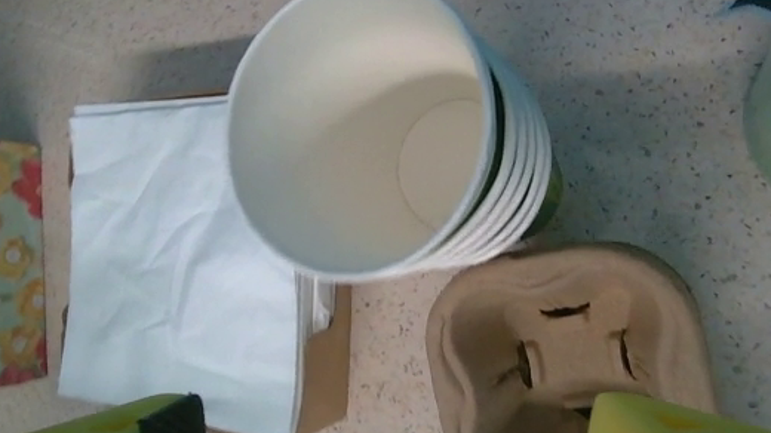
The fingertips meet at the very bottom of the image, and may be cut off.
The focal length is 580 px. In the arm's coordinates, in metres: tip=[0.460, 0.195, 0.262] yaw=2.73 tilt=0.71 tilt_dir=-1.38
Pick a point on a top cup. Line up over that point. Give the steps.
Top cup: at (344, 126)
Where the gripper would land: (571, 324)
Gap right in the image ≈ -0.070 m
Gap up in the image ≈ 0.080 m
Image right, in the arm's axes = (cos(yaw), sin(yaw)) = (cos(2.73), sin(2.73)) = (-0.916, 0.400)
Image up, in the arm's axes = (-sin(yaw), cos(yaw)) = (-0.400, -0.916)
Move = gap right * image right + gap up * image up = -0.070 * (-0.916, 0.400) + 0.080 * (-0.400, -0.916) = (0.032, -0.101) m
Target = tip + move = (0.460, 0.195) + (0.032, -0.101) = (0.492, 0.094) m
Length of the move = sqrt(0.032^2 + (-0.101)^2) = 0.106 m
Lined up before moving (within 0.02 m)? 0.106 >= 0.02, so no
